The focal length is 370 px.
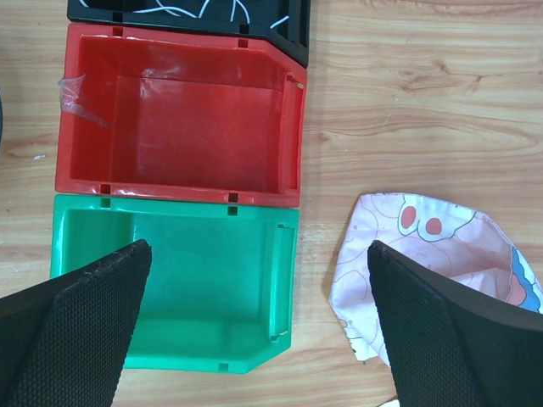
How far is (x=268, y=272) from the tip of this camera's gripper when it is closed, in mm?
166

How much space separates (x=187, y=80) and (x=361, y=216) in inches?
8.01

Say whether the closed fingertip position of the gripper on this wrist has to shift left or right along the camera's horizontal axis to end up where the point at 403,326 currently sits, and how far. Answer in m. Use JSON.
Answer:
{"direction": "right", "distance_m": 0.045}

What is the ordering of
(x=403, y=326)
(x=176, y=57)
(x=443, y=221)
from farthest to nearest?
(x=443, y=221) → (x=176, y=57) → (x=403, y=326)

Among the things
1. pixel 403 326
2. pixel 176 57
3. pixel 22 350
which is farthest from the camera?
pixel 176 57

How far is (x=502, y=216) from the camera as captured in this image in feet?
1.203

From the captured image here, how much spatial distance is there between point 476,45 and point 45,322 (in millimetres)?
426

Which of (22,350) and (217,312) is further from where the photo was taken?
(217,312)

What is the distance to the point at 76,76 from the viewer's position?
9.94 inches

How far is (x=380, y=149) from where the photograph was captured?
35.5cm

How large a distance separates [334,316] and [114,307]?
269 mm

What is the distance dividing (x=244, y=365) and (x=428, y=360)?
19.8 centimetres

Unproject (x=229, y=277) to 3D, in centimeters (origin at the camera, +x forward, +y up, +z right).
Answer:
(33.9, -6.9, -3.9)

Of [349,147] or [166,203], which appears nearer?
[166,203]

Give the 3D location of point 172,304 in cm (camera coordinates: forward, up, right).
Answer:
(33.5, -9.3, -9.1)

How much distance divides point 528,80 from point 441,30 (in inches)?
4.12

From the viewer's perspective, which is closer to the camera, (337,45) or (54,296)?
(54,296)

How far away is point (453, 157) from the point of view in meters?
0.362

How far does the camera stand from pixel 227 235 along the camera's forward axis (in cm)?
33.9

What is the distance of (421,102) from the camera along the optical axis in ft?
1.177

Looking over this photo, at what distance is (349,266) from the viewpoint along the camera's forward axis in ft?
1.104

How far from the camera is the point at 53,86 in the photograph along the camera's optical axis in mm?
327

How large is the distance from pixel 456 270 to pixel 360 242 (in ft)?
0.300

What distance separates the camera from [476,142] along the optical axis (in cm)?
36.4

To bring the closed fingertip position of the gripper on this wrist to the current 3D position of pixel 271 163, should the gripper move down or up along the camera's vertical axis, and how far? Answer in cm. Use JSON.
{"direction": "up", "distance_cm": 5.4}

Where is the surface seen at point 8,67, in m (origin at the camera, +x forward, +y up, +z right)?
(0.324, 0.122, -0.236)

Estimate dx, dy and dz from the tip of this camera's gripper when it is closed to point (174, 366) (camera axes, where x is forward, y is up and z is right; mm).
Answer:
(110, -98, -63)
